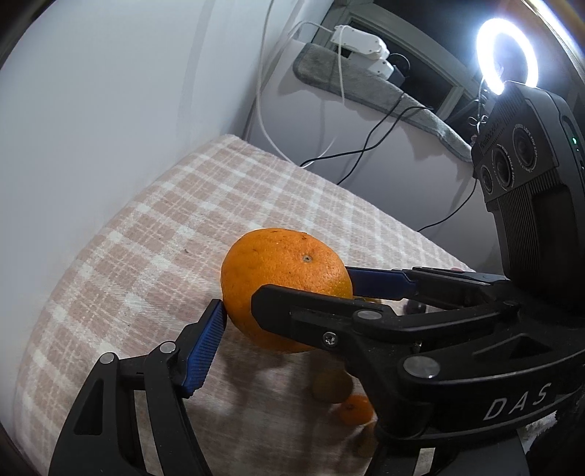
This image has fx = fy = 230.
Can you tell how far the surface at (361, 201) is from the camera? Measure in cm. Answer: That's 33.0 cm.
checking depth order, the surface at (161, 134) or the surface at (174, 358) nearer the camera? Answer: The surface at (174, 358), by the look of it.
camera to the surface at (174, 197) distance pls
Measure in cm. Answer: The camera is 19.5 cm from the surface at (174, 197).
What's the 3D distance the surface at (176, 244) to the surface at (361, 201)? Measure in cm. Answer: Roughly 27.0 cm in a straight line.
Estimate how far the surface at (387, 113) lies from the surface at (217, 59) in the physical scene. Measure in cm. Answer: roughly 32.3 cm
